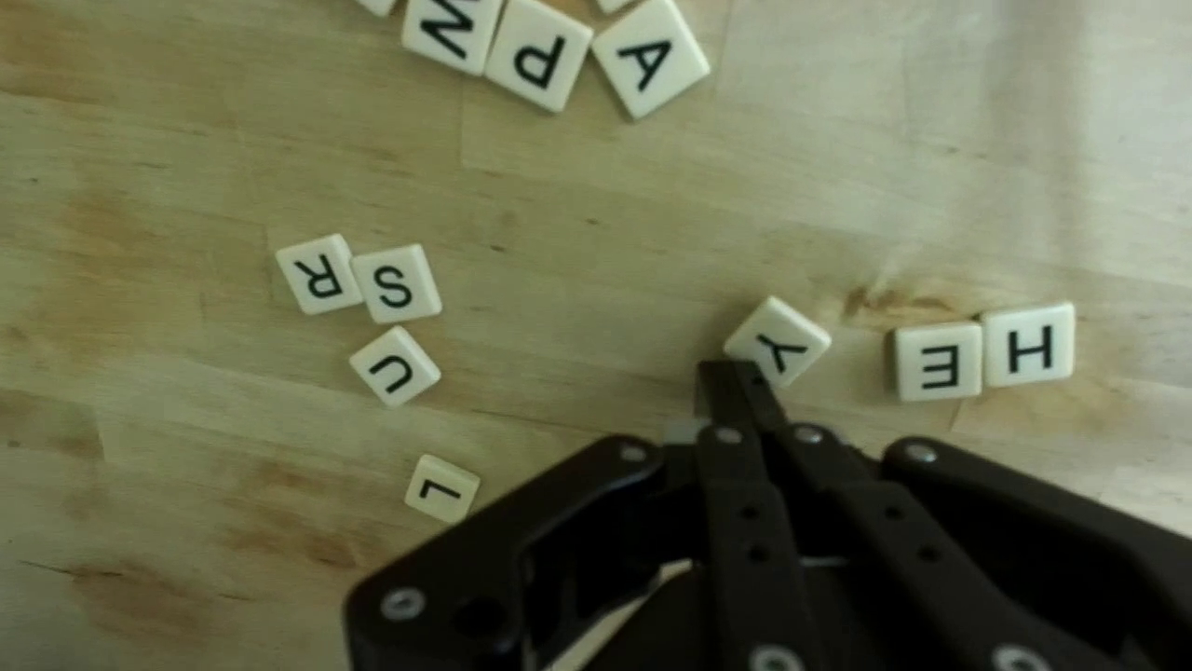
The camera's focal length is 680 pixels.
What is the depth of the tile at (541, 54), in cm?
14.4
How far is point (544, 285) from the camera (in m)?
0.172
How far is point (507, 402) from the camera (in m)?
0.189
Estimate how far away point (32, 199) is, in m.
0.184
